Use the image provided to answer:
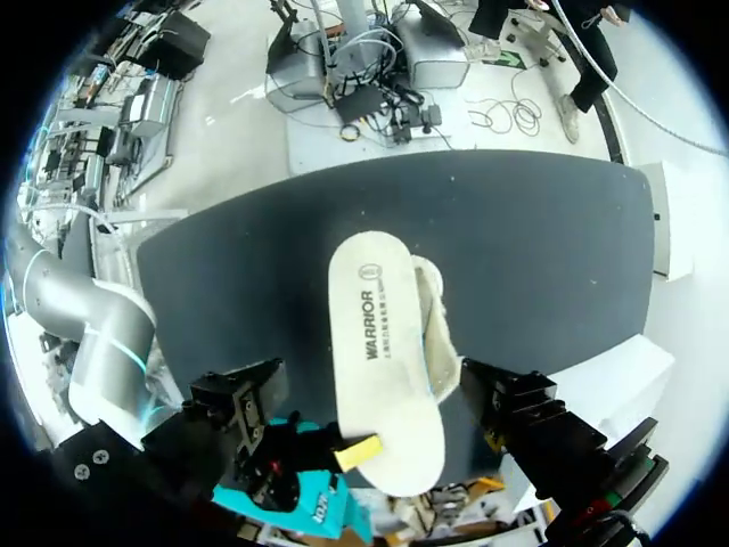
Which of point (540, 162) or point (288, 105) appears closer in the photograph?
point (540, 162)

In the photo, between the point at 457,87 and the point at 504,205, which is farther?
the point at 457,87

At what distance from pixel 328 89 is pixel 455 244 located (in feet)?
2.888

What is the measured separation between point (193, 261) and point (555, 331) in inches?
24.98

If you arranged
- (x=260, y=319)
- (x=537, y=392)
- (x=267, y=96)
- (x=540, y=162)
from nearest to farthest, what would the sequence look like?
(x=537, y=392) < (x=540, y=162) < (x=260, y=319) < (x=267, y=96)

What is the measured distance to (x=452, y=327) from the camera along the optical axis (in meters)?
0.321

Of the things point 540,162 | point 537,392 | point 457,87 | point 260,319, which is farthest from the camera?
point 457,87

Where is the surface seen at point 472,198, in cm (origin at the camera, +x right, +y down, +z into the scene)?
(13.0, -10.5, 28.0)

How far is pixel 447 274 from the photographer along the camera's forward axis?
0.305 m

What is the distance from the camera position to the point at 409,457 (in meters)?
0.166

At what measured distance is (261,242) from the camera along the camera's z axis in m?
0.324

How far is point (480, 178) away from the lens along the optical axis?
27.3 cm

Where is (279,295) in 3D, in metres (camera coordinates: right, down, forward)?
(-0.135, 0.023, 0.338)

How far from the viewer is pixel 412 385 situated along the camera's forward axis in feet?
0.557

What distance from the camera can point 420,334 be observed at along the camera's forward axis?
6.76 inches

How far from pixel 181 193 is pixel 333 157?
3.455 ft

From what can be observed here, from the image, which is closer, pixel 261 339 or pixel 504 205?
pixel 504 205

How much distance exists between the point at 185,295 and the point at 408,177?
1.463 feet

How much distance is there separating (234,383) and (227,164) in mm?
1384

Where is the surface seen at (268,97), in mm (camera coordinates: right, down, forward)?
(-401, -709, 671)

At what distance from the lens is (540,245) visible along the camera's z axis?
280mm

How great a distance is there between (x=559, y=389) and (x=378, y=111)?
1.074 m

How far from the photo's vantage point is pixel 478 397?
8.2 cm
